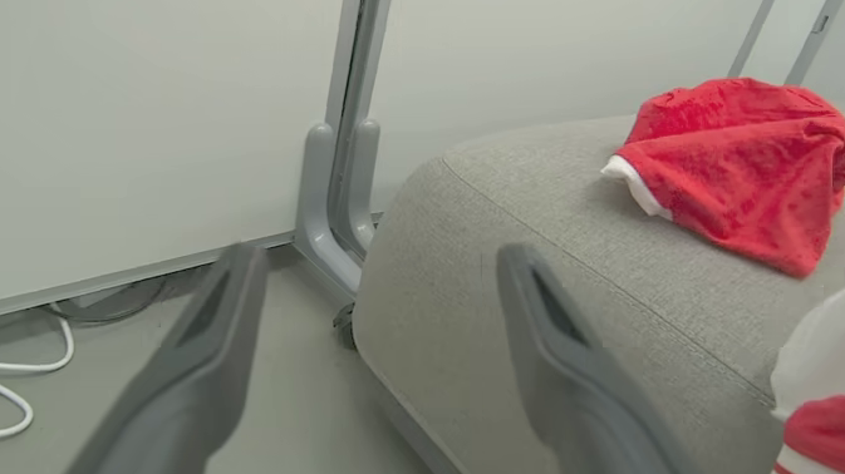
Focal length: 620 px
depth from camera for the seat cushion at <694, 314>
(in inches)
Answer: It's 15 inches away.
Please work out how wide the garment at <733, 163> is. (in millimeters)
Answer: It measures about 158 millimeters.
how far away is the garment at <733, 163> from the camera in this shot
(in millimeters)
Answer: 423 millimeters from the camera.
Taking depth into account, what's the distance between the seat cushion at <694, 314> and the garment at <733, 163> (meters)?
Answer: Around 0.12 meters, point to point.
